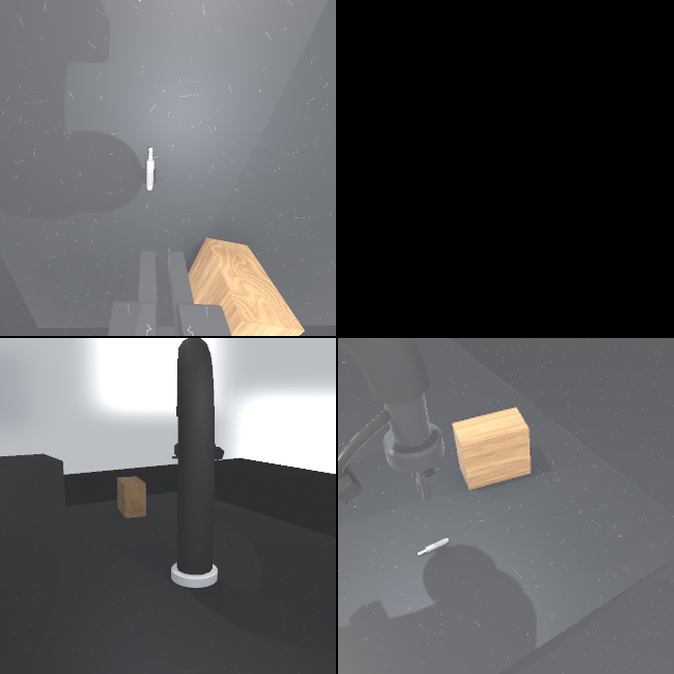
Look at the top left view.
Who is nearer to the camera, the block located at x=243, y=299 or the spot at pixel x=224, y=215? Return JSON. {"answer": "block located at x=243, y=299"}
Is the spot at pixel x=24, y=160 less than 11 cm out from the lens? Return JSON. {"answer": false}
How far into the scene is the plug located at x=149, y=170, counting from the camera? Report lengths in cm. Return JSON. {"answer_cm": 20.0}
